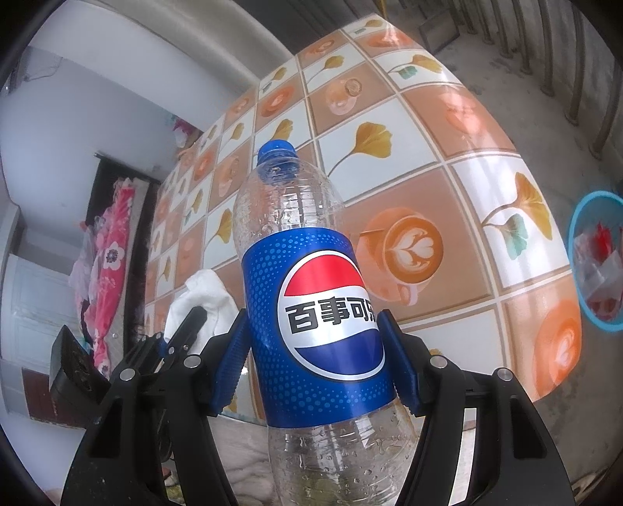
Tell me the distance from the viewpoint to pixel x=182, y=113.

79 cm

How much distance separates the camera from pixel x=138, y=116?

126 cm

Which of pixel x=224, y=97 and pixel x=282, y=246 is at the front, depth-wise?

pixel x=282, y=246

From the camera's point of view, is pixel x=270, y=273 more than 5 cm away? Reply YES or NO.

YES

